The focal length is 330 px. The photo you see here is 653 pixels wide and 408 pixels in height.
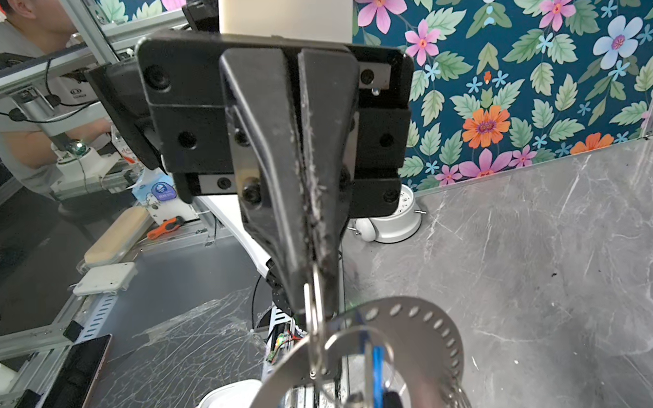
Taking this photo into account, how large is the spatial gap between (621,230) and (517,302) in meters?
0.224

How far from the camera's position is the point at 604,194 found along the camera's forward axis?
1.768ft

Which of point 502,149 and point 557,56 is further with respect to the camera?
point 502,149

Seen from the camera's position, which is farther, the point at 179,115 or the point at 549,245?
the point at 549,245

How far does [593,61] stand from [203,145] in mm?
784

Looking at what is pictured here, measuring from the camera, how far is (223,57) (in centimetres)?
10.9

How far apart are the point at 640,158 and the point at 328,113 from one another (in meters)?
0.785

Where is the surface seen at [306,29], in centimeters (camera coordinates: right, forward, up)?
(-0.6, 13.3, 6.3)

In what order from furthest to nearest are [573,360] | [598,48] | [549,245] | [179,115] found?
[598,48] > [549,245] > [573,360] > [179,115]

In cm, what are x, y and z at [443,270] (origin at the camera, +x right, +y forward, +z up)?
(19.8, 52.4, -10.4)

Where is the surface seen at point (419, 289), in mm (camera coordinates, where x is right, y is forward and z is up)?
(154, 513, -130)

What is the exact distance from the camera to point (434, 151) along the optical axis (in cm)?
71.9

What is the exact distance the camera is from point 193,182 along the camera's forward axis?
0.150m

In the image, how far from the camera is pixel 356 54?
137 mm

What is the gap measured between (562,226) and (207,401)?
0.593 meters

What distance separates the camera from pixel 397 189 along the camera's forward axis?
0.153 m

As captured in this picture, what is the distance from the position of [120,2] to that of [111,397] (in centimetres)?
56.9

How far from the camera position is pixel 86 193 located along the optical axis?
47.13 inches

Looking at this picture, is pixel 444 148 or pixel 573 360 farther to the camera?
pixel 444 148

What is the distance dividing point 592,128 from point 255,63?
85.1 cm

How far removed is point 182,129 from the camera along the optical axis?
5.17 inches

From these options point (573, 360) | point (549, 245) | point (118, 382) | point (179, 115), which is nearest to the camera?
point (179, 115)

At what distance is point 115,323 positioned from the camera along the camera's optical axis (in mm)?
650
